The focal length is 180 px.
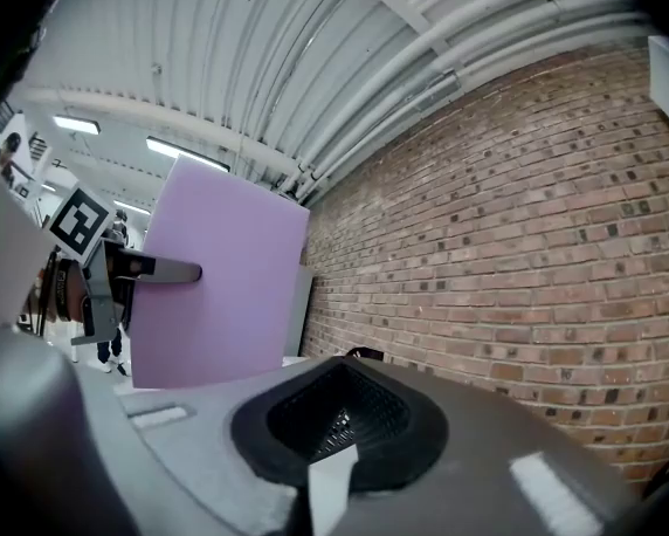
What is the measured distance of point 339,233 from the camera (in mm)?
1493

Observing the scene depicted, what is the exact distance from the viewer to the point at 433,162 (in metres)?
0.84

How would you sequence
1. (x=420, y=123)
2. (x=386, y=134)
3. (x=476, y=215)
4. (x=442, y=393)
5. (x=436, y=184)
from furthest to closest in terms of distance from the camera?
1. (x=386, y=134)
2. (x=420, y=123)
3. (x=436, y=184)
4. (x=476, y=215)
5. (x=442, y=393)

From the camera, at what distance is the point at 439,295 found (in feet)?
2.14

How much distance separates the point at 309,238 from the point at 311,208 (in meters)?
0.52

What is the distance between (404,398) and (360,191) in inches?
60.14

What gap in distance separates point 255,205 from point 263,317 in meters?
0.18

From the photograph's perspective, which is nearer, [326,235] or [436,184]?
[436,184]

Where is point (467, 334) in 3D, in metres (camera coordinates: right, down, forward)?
(0.471, 0.238, 0.515)

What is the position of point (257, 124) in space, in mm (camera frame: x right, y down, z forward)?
(-881, -1608, 1596)

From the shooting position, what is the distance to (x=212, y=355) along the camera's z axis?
0.22m

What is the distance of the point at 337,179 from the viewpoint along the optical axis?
75.56 inches

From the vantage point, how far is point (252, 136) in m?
1.78

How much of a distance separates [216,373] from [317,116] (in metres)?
2.10

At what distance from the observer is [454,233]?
25.88 inches

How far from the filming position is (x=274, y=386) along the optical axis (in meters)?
0.07

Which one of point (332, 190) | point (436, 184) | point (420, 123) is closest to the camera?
point (436, 184)

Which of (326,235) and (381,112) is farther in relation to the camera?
(326,235)

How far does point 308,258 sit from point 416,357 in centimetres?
151.6

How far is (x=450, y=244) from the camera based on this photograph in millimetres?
662

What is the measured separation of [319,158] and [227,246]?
1.94 meters

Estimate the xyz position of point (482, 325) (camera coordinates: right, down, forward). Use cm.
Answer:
(50.6, 20.1, 47.9)
